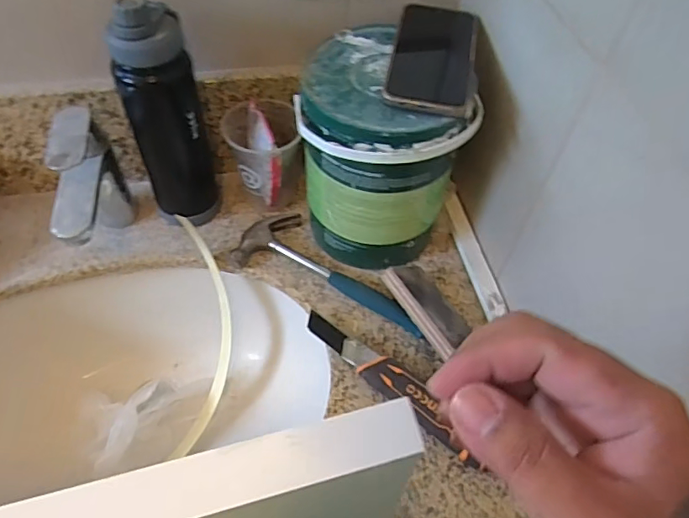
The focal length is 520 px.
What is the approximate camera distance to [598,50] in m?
0.39

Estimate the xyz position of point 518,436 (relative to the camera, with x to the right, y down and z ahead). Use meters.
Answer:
(0.059, 0.060, 0.177)

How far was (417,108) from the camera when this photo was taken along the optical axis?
0.48 m

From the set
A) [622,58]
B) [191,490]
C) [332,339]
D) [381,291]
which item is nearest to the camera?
[191,490]

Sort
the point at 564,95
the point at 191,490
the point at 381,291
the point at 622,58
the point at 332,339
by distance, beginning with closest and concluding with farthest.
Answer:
the point at 191,490 → the point at 622,58 → the point at 564,95 → the point at 332,339 → the point at 381,291

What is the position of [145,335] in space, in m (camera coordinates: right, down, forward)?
(-0.281, 0.109, 0.739)

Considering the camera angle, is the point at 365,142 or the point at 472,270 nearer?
the point at 365,142

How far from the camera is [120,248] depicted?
2.119 feet

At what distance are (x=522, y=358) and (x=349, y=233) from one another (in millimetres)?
418

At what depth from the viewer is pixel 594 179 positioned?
0.42 metres

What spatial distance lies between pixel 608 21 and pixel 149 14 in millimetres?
390

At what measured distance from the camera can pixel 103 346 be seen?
27.52 inches

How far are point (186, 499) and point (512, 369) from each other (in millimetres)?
122

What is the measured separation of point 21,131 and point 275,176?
0.30 meters

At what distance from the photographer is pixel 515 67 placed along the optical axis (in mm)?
512

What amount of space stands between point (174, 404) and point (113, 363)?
0.333 ft

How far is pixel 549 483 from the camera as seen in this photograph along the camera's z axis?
0.17m

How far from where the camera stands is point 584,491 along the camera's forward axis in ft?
0.54

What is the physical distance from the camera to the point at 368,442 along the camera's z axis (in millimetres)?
196

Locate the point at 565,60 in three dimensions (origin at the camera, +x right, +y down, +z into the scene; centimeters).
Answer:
(18.1, -16.3, 42.8)

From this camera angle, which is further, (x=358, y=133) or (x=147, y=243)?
(x=147, y=243)

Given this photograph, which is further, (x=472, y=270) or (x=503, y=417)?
(x=472, y=270)

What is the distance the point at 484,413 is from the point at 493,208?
445 mm
